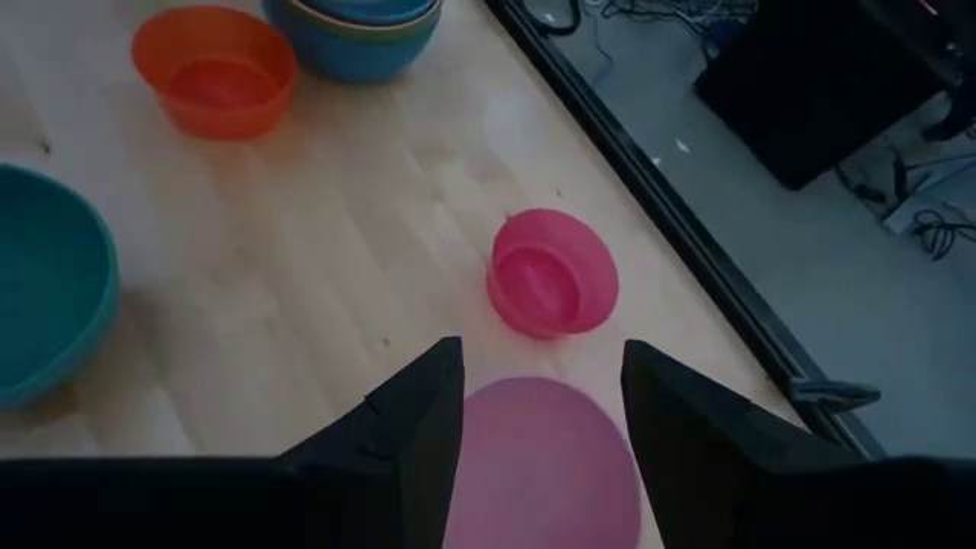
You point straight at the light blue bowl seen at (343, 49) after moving 14.3cm to the left and 9.1cm up.
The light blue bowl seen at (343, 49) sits 43.7cm from the camera.
